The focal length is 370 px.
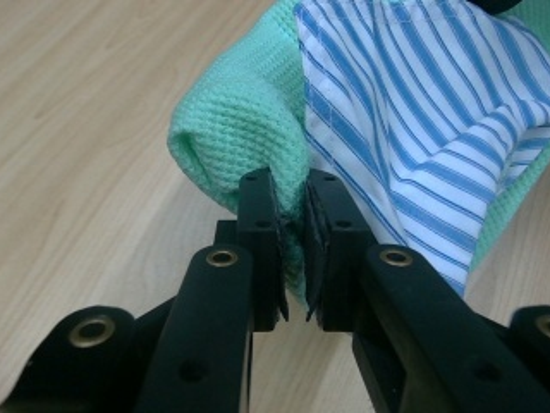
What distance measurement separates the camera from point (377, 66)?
13.0 centimetres

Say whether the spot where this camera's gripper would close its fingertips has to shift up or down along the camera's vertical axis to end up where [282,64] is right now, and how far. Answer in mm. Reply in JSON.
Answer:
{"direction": "up", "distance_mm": 45}

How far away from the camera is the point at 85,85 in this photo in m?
0.263

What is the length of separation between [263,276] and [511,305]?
0.167 metres

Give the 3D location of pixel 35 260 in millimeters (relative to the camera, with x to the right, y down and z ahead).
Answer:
(-136, 31, 206)

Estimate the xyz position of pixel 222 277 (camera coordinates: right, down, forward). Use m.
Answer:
(-0.010, 0.013, 0.067)

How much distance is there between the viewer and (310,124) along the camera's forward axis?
0.109m

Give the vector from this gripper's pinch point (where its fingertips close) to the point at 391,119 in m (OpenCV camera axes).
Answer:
(0.035, -0.032, 0.020)

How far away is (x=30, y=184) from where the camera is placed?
0.228 metres

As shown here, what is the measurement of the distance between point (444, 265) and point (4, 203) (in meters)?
0.244

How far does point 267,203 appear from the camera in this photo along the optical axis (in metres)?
0.086

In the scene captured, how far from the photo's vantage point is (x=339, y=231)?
0.247 ft

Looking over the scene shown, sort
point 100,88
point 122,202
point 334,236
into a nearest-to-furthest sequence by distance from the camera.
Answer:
point 334,236 < point 122,202 < point 100,88

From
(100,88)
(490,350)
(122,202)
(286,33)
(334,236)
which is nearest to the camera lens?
(490,350)

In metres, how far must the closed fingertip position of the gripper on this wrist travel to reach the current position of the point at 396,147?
0.047

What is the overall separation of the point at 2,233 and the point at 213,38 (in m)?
0.194

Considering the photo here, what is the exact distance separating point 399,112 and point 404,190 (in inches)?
1.16

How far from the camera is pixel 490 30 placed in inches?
5.33

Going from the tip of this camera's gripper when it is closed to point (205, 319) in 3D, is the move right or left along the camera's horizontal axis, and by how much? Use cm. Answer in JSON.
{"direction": "left", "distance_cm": 1.7}

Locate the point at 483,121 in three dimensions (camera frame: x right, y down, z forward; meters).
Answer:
(0.077, -0.031, 0.140)

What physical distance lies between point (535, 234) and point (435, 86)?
0.401 feet

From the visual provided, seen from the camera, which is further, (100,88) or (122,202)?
(100,88)

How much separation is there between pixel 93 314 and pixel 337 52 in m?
0.103

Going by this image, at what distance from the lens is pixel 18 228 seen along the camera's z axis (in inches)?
8.46

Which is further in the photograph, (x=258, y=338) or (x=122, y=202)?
(x=122, y=202)

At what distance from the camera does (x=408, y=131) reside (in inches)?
5.26

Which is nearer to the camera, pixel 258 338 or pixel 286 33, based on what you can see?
pixel 286 33
